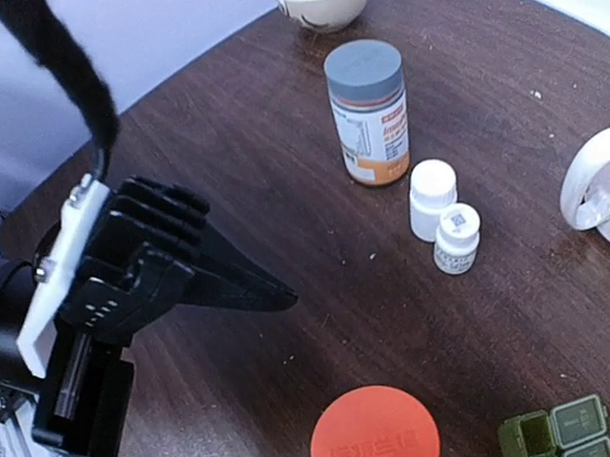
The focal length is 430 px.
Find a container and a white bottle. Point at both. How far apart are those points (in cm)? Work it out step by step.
Container: pixel (363, 70), depth ≈ 25.4 cm
White bottle: pixel (433, 191), depth ≈ 26.1 cm
Offset in the image plane ≈ 8.9 cm
Depth offset = 26.1 - 25.4 = 0.7 cm
Total distance = sqrt(offset in the image plane^2 + depth offset^2) = sqrt(8.9^2 + 0.7^2) = 8.9 cm
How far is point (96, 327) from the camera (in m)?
0.119
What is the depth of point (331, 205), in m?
0.344
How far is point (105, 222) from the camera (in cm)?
9.3
